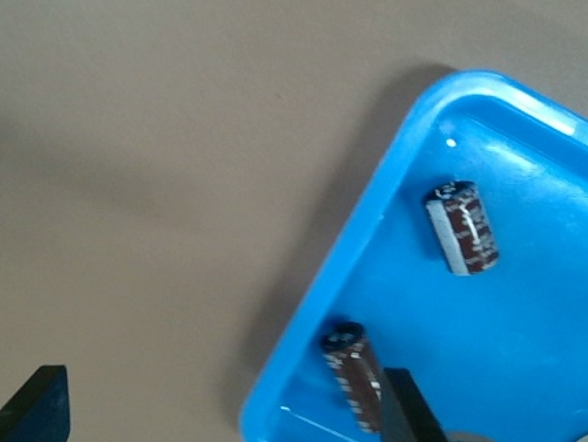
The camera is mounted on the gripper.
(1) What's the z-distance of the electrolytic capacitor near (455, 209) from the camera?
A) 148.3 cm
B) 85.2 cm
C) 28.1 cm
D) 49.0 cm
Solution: C)
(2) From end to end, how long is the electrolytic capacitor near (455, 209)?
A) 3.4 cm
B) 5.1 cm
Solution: B)
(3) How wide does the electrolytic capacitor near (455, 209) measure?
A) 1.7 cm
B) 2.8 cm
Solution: B)
